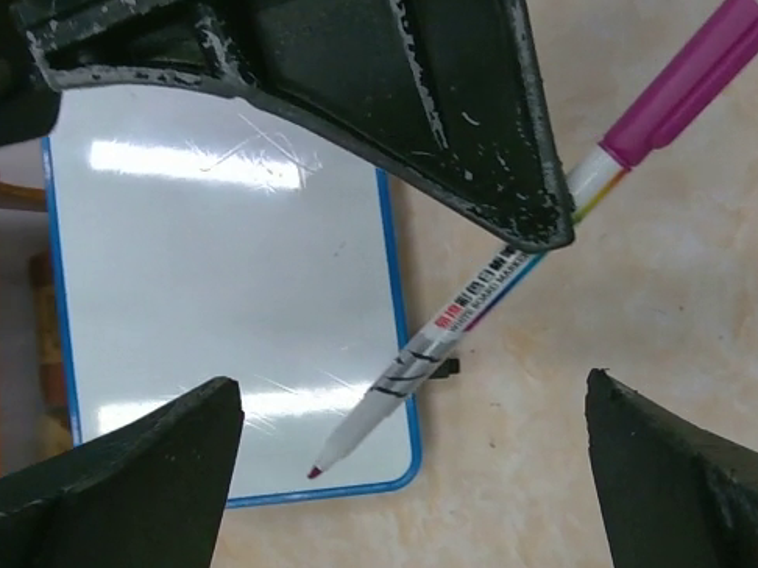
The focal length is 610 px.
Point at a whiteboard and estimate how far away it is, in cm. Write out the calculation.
Location: (222, 241)
Edges: (60, 309), (398, 272)
Apparent size = √((398 − 60)² + (309 − 272)²) = 340 px
True size ≈ 20.9 cm
Depth = focal length × true size ÷ apparent size = 610 × 20.9 ÷ 340 = 37.5 cm
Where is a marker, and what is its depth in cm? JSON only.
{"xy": [738, 30], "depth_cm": 12.5}
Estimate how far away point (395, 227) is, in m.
0.39
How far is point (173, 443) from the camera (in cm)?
10.9
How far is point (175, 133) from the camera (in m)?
0.37
